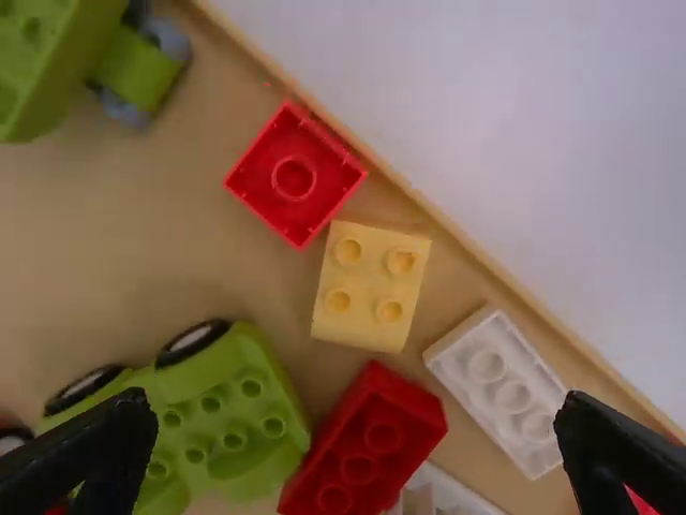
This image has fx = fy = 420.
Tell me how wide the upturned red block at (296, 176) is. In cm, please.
about 3.1cm
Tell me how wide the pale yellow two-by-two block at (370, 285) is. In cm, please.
about 3.2cm
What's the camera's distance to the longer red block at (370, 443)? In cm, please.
about 14.5cm
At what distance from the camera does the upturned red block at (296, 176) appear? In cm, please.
about 12.5cm
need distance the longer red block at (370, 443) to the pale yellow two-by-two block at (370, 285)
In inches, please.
about 2.2in
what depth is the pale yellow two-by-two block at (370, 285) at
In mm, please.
about 132mm
